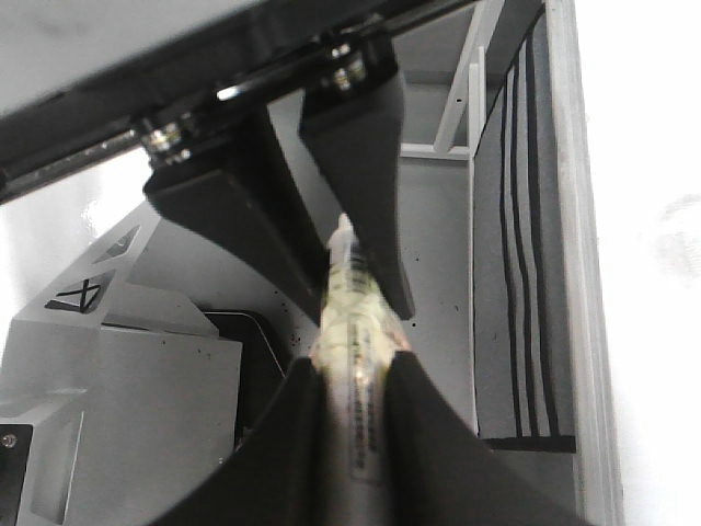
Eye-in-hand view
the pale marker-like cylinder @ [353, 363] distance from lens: 4 inches
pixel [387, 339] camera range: 5 inches
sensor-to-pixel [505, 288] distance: 22 inches
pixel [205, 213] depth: 5 inches
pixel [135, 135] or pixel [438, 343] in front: pixel [135, 135]
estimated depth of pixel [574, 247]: 12 inches
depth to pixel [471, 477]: 3 inches
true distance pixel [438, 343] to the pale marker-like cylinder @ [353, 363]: 41 inches
